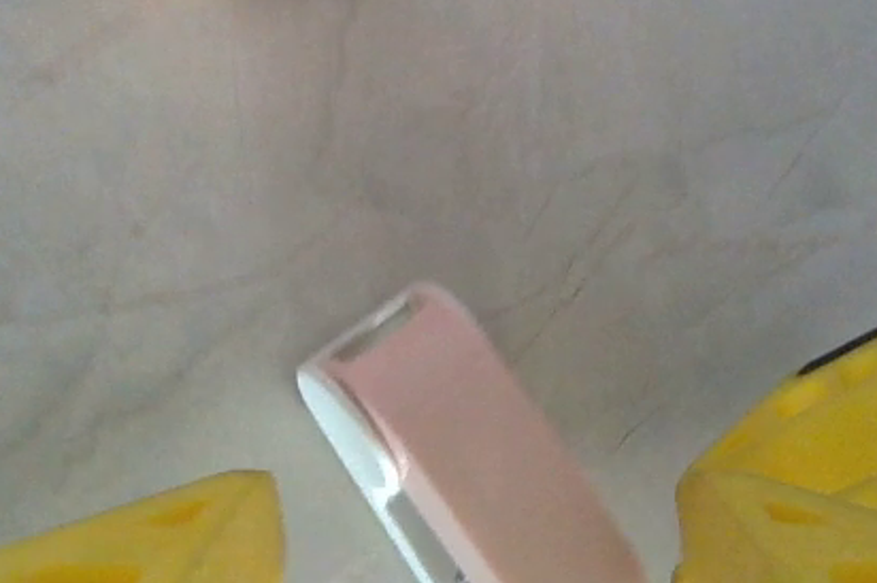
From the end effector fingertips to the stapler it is 38 millimetres.
